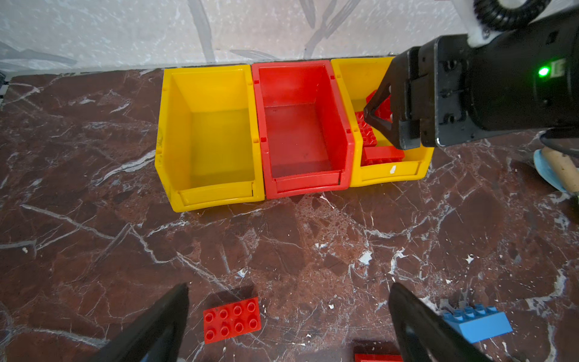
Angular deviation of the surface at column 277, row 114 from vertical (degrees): 89
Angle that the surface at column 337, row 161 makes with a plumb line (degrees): 2
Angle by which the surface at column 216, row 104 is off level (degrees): 89
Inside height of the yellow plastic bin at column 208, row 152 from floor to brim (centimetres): 7.6
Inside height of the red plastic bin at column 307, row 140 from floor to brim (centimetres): 7.6
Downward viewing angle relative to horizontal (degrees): 68
